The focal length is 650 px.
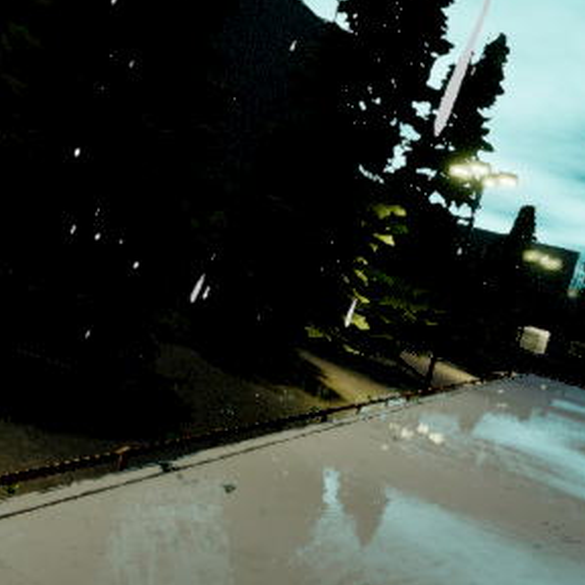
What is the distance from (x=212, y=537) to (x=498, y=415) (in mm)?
3380

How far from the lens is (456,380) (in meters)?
40.6

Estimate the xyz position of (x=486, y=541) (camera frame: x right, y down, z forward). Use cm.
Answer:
(58, 74, 178)

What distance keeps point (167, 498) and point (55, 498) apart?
0.26 meters

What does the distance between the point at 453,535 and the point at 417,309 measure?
2921cm

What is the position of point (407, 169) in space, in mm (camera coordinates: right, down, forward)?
(10149, -10099, 56624)

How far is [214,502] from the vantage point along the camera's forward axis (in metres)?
1.68

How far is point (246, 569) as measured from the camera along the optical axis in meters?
1.33

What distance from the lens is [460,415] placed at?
399 cm

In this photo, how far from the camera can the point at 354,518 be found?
175 cm

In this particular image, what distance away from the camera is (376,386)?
96.0 feet

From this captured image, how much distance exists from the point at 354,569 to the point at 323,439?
116 cm

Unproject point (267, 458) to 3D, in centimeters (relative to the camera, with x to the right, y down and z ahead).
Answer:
(-7, 56, 217)

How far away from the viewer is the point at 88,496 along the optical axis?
5.16ft

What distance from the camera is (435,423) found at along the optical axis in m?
3.51

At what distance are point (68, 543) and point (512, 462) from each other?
2245 mm

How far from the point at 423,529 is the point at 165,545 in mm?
768

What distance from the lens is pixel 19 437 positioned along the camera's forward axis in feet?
40.1
